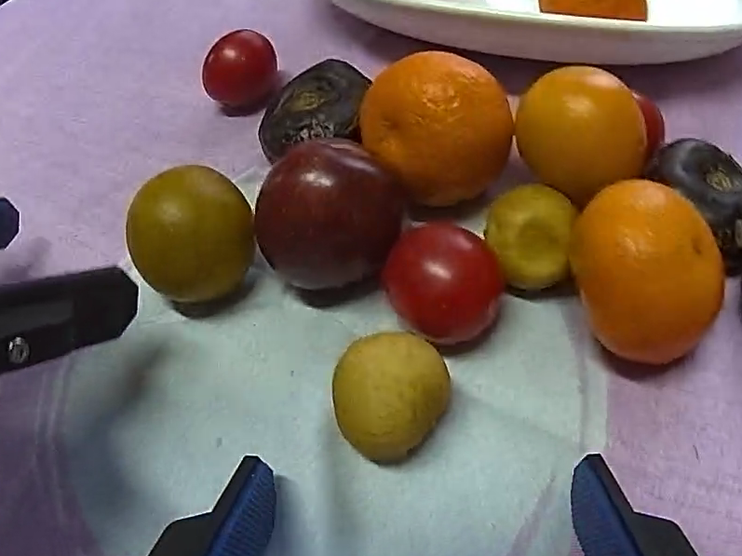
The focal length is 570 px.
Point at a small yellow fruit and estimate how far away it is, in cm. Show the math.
Location: (393, 385)
Endpoints: (344, 435), (432, 347)
Span in the image = √((432 - 344)² + (435 - 347)²) = 124 px
True span ≈ 2.7 cm
Distance = focal length · true span / span in the image = 570 · 2.7 / 124 = 12.4 cm
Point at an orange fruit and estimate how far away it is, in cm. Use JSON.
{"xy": [646, 259], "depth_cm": 11.8}
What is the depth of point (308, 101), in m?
0.181
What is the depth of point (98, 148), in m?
0.212
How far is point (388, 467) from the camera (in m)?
0.129
